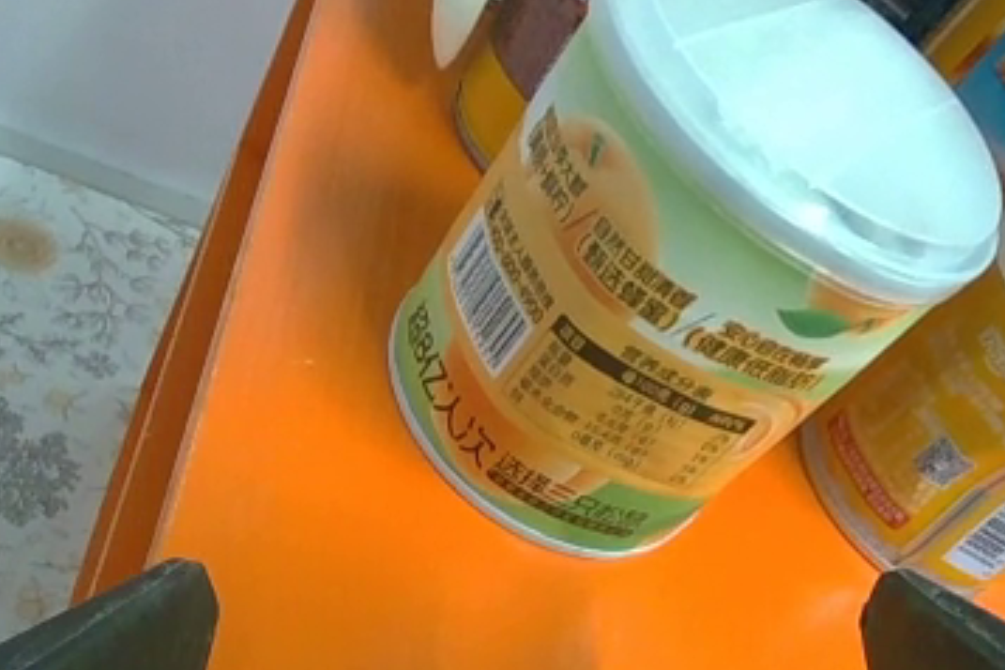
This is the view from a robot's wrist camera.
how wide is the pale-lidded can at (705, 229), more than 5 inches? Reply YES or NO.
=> NO
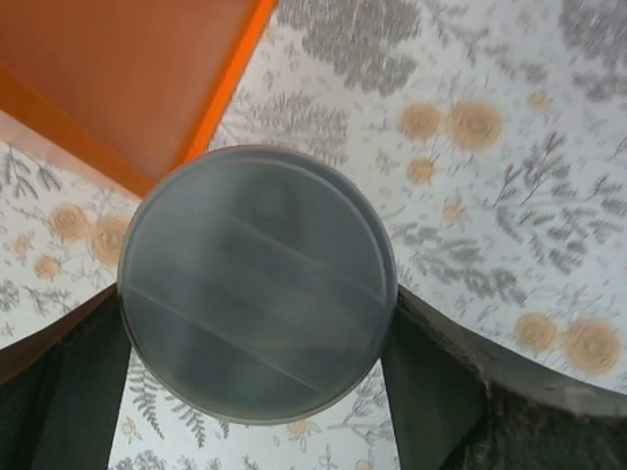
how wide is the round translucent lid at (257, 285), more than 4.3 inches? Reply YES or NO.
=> NO
